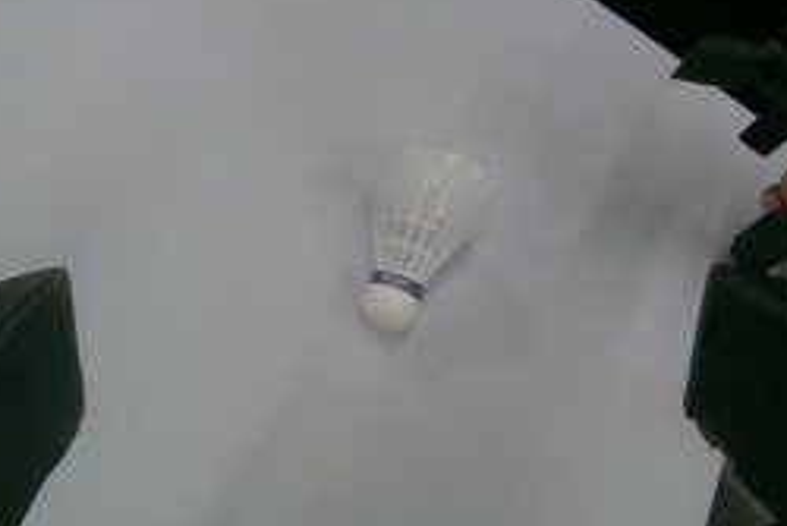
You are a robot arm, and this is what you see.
width of the white plastic shuttlecock at x=432, y=190 in scene:
3.8 centimeters.
max dimension of the white plastic shuttlecock at x=432, y=190:
7.6 centimeters.
